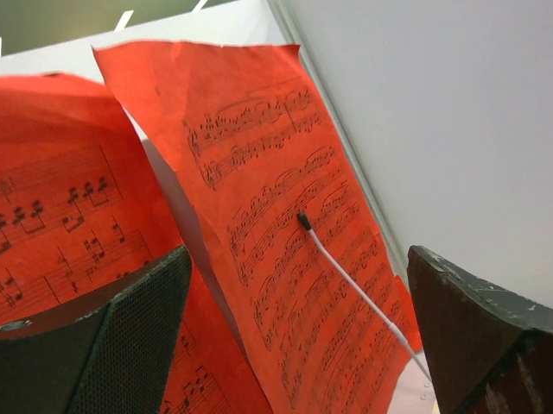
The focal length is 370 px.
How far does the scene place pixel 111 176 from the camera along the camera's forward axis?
0.502ft

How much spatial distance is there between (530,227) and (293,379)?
0.722m

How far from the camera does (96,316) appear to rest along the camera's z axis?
8.2 centimetres

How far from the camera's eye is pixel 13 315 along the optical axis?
12.6 cm

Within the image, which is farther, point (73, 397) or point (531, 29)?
point (531, 29)

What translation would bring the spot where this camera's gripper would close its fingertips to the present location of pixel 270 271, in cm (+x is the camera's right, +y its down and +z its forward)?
(-1.2, 1.7, 6.4)

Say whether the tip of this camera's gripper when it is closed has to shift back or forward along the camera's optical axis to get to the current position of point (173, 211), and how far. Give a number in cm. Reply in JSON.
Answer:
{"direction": "forward", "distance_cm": 2.6}

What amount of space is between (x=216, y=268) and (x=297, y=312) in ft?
0.286

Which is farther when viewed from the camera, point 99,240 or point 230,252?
point 230,252

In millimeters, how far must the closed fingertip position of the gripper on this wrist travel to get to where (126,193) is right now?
75

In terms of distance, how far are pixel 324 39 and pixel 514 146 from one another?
46.1 centimetres

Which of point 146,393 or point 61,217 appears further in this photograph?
point 61,217

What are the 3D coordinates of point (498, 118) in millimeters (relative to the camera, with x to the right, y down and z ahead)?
(412, -164, 662)

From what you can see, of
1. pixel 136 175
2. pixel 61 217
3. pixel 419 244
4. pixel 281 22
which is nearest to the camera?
pixel 61 217

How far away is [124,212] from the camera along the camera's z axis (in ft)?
0.510

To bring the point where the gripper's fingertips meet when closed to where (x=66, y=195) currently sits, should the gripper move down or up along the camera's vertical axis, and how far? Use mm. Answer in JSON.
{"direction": "up", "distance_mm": 24}

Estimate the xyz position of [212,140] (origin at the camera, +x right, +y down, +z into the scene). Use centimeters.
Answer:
(-3.2, -3.4, 18.9)

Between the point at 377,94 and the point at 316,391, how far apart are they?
28.15 inches

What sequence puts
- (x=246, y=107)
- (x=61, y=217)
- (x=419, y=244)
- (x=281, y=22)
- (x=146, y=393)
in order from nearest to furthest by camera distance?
(x=146, y=393) → (x=61, y=217) → (x=246, y=107) → (x=281, y=22) → (x=419, y=244)

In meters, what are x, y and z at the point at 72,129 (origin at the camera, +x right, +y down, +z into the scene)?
(-0.077, -0.029, 0.145)

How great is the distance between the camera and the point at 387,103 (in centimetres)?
80.6

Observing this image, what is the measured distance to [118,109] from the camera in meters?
0.158

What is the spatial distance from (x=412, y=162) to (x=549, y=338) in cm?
82.5

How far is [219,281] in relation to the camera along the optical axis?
0.160m

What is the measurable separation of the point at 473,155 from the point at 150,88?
2.383 feet

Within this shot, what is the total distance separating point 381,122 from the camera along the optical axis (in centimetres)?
84.1

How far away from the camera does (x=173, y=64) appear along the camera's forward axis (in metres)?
0.176
